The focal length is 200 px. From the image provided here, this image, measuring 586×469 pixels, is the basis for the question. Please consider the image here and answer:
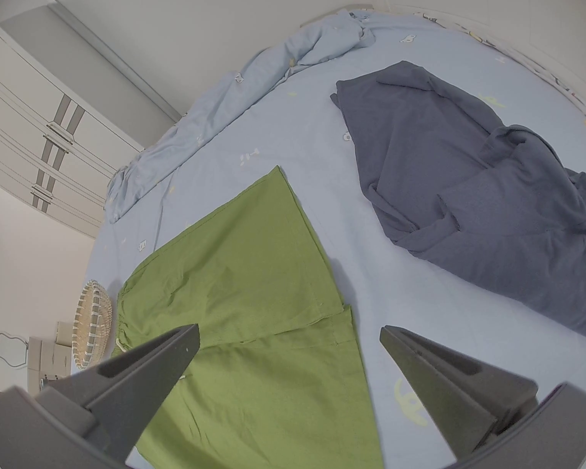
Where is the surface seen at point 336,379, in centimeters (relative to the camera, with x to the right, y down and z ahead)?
(4.2, 13.7, 16.0)

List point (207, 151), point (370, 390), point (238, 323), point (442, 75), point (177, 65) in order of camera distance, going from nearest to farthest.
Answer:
point (370, 390) → point (238, 323) → point (442, 75) → point (207, 151) → point (177, 65)

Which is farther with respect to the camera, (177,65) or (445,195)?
(177,65)

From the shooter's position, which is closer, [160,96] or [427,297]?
[427,297]

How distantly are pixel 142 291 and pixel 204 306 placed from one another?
206mm

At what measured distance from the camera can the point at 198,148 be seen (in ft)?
1.835

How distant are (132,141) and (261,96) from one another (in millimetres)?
1024

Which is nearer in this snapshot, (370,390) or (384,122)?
(370,390)

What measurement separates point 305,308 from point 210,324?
0.441ft

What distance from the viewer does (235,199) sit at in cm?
34.9

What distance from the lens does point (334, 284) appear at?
198mm

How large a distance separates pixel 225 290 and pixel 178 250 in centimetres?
17.6

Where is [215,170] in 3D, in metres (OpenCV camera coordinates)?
(-0.184, -0.154, 0.442)

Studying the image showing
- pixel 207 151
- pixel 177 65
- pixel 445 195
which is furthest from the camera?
pixel 177 65

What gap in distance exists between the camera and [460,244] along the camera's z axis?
0.484 ft

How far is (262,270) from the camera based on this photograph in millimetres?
254

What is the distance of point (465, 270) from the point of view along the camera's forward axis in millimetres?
147

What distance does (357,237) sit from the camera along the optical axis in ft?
0.723

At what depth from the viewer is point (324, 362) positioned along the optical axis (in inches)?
6.77

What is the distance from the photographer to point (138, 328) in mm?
300

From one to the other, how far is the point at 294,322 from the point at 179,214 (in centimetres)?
39.4

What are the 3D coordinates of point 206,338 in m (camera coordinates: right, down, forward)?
(-0.112, 0.136, 0.228)

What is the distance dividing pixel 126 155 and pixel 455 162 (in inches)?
63.29
